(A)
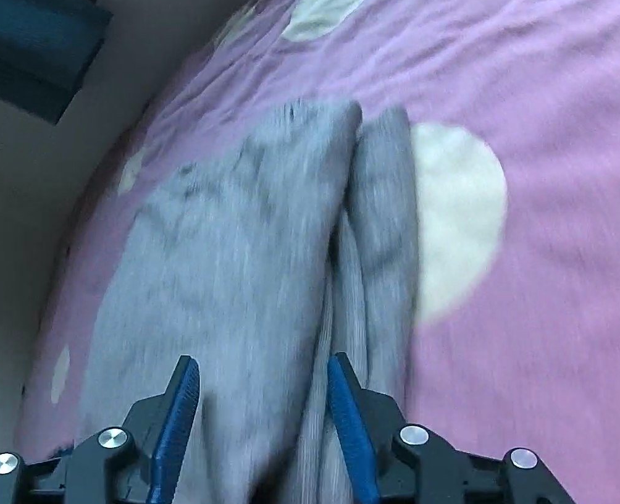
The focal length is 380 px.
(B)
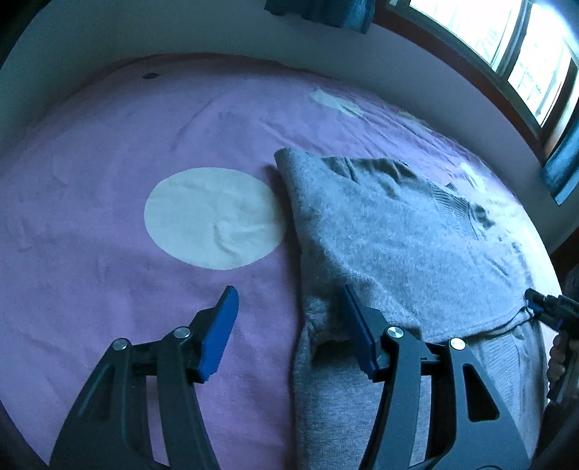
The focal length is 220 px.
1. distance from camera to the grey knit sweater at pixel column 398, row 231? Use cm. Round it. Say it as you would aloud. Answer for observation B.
nineteen centimetres
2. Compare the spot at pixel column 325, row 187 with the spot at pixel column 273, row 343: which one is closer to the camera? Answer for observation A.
the spot at pixel column 273, row 343
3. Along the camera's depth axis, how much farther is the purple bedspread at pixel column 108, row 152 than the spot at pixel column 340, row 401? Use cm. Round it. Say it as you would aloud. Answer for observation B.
eight centimetres
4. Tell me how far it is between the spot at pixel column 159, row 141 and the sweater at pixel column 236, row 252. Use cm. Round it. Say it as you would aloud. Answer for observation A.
thirty-seven centimetres
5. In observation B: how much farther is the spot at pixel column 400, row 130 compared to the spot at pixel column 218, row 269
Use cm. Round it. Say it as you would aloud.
twenty-five centimetres
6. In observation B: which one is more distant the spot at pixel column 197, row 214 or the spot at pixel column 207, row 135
the spot at pixel column 207, row 135
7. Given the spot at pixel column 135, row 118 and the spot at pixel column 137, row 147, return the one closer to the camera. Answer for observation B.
the spot at pixel column 137, row 147
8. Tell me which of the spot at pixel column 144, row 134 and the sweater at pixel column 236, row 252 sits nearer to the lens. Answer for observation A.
the sweater at pixel column 236, row 252
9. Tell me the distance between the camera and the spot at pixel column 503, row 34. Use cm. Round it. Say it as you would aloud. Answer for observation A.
fourteen centimetres
